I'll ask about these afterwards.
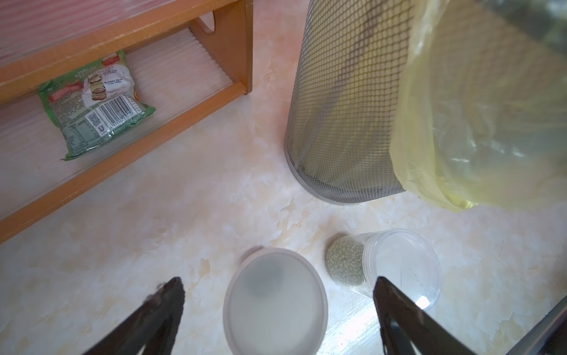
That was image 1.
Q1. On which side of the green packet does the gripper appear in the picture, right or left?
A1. right

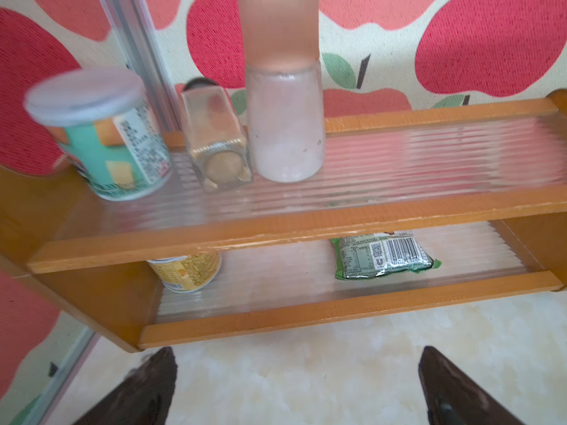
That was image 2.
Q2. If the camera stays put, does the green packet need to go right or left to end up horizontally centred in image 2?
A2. left

